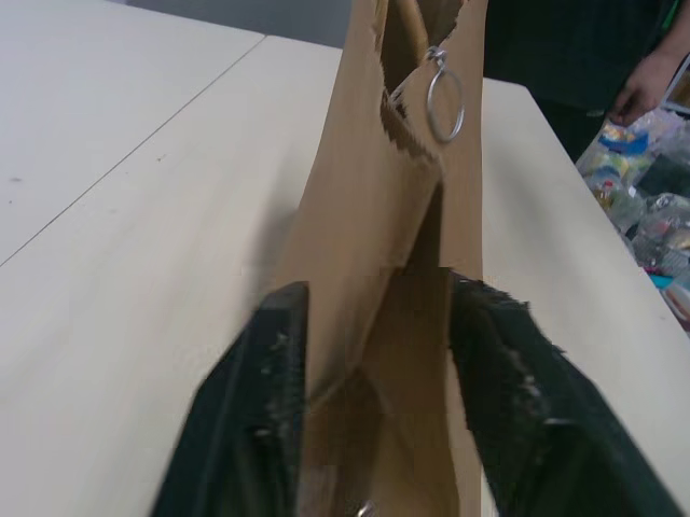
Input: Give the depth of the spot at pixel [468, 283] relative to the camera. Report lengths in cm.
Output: 8.9 cm.
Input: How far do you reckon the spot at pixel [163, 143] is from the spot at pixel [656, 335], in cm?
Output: 37.4 cm.
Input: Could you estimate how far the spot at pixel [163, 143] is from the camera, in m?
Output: 0.333 m.
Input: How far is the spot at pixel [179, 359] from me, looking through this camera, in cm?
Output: 19.5 cm.
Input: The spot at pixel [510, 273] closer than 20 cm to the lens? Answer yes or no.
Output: No.
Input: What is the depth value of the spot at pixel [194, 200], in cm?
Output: 28.4 cm.
